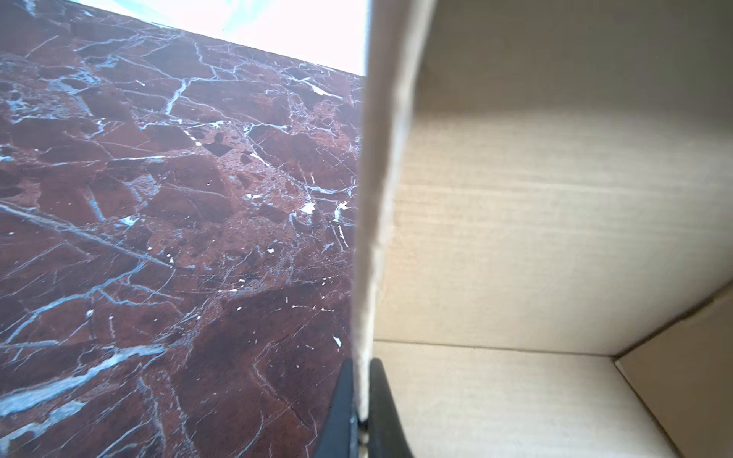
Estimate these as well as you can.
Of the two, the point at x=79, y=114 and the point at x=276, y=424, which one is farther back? My answer is the point at x=79, y=114.
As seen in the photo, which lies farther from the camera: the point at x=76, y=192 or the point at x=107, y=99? That's the point at x=107, y=99.
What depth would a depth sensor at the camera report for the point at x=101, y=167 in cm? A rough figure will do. I'd say 25 centimeters.
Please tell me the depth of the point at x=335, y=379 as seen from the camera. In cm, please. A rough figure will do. Close to 24 centimeters.
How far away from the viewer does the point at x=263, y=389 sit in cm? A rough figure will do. Close to 21 centimeters.
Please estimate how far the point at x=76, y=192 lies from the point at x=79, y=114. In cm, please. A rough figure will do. Roughly 10 centimeters.
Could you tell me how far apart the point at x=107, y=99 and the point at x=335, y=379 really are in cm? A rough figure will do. Around 38 centimeters, point to point.
